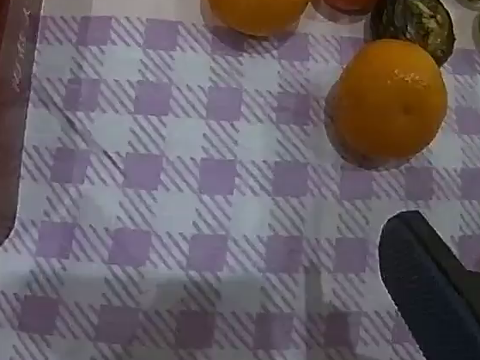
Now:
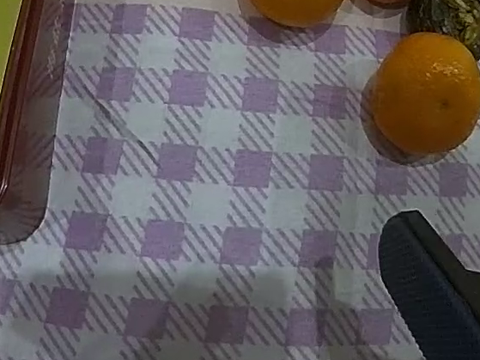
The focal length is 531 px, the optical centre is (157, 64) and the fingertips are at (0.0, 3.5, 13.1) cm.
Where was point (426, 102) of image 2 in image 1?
[389, 108]
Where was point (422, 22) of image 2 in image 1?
[385, 28]
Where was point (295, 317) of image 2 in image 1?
[262, 321]
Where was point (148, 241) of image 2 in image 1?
[115, 249]
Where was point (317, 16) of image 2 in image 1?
[280, 25]
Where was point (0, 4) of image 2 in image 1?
out of view
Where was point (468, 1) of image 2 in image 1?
[431, 6]
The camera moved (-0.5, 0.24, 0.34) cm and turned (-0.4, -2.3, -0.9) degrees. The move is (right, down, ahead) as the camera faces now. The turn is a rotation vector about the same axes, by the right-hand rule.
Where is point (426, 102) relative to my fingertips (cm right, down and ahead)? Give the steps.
Same point in image 1: (389, 108)
Lens distortion: too large to triangulate
Depth ≈ 15.2 cm
Right of the camera ≈ 8.5 cm
Down from the camera ≈ 1.2 cm
Offset = (right, down, depth) - fingertips = (8.5, 1.2, 15.2) - (0.0, 3.5, 13.1) = (8.5, -2.3, 2.1) cm
Between the fingers? no
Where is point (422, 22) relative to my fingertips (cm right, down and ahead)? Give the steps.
Same point in image 1: (385, 28)
Lens distortion: too large to triangulate
Depth ≈ 17.8 cm
Right of the camera ≈ 9.7 cm
Down from the camera ≈ -1.5 cm
Offset = (right, down, depth) - fingertips = (9.7, -1.5, 17.8) - (0.0, 3.5, 13.1) = (9.7, -5.0, 4.7) cm
Between the fingers? no
